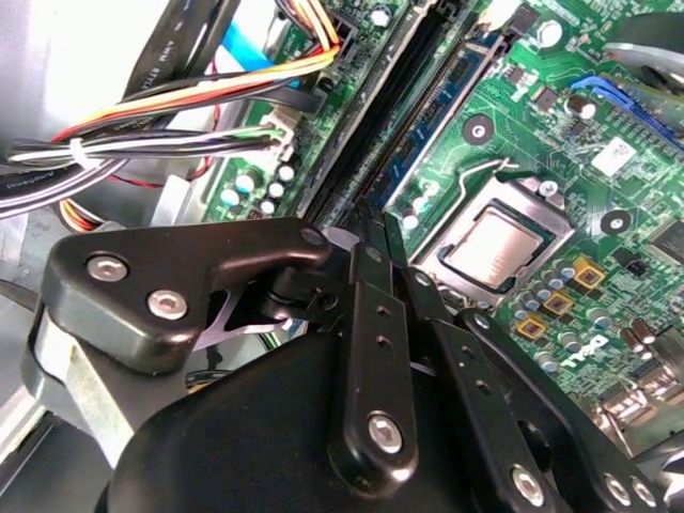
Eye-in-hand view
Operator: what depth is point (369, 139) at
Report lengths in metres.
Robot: 0.168 metres.
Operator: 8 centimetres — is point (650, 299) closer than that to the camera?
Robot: Nope.
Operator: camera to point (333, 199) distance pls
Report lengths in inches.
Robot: 7.1 inches.
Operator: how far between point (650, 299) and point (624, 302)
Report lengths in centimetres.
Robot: 1.1 centimetres.
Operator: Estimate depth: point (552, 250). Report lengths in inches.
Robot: 7.3 inches.
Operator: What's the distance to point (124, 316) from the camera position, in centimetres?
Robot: 6.8 centimetres.
